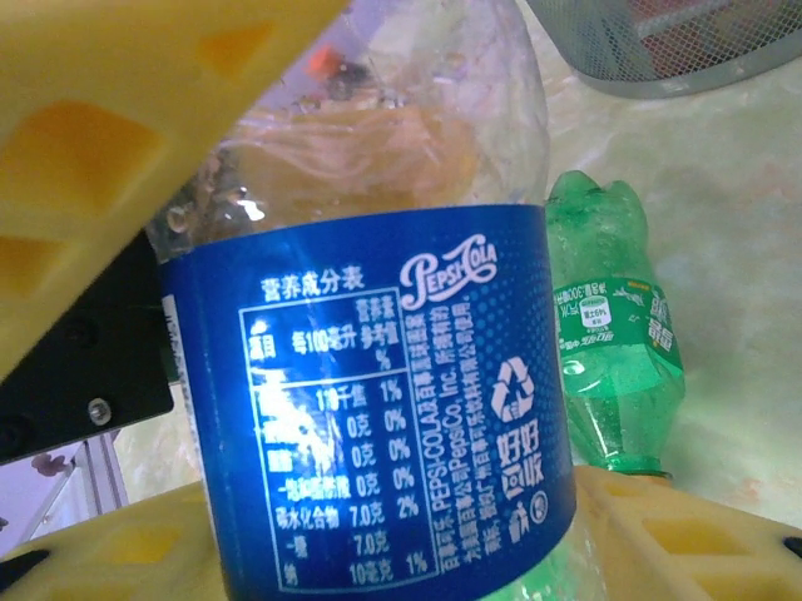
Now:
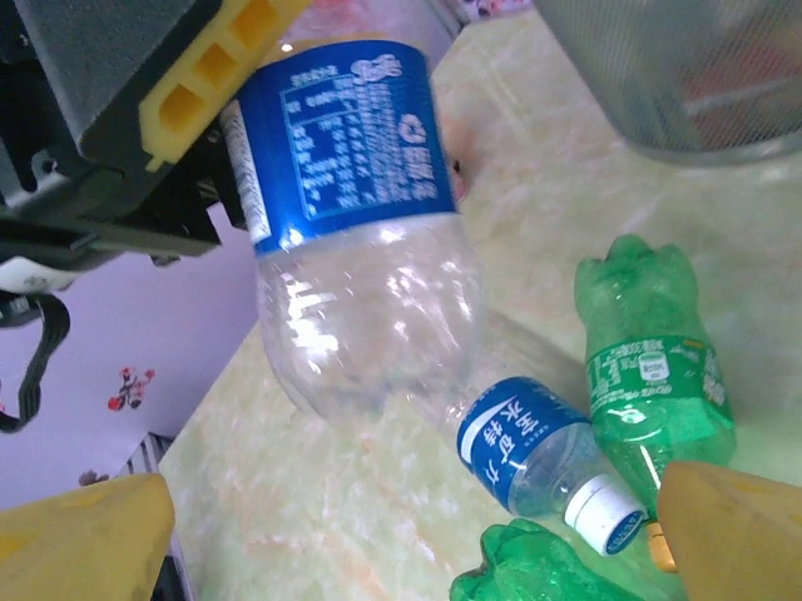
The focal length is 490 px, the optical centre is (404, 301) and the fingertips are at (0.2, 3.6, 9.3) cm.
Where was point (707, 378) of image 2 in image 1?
[653, 322]
